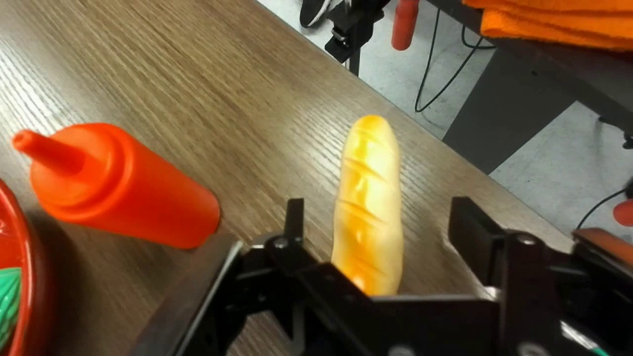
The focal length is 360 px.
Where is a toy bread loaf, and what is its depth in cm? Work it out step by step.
Position in the image: (368, 224)
Edge pixels: (335, 203), (400, 207)
Apparent size = √((400 - 335)² + (207 - 203)²) = 65 px
Actual size ≈ 2.8 cm
Depth = focal length · actual size / apparent size = 360 · 2.8 / 65 = 15.5 cm
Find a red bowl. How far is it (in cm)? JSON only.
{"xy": [21, 245], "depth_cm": 15.6}
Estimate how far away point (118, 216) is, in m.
0.124
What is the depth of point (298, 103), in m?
0.222
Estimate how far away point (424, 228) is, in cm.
19.2
